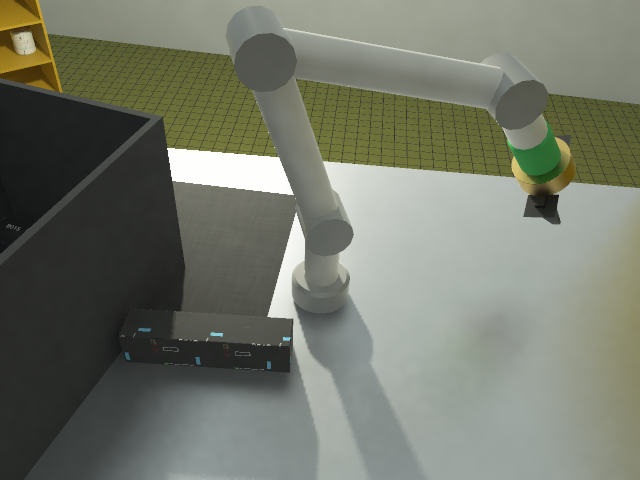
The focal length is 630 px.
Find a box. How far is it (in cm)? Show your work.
Pixel: (207, 340)
Opposite edges: (119, 334), (292, 345)
Apparent size = √((292 - 119)² + (345 - 334)²) = 173 px
Physical size ≈ 18.2 cm
Distance = focal length × physical size / apparent size = 630 × 18.2 / 173 = 66.3 cm
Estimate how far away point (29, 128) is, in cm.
72.3
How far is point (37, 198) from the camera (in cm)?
80.1
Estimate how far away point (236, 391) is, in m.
0.664
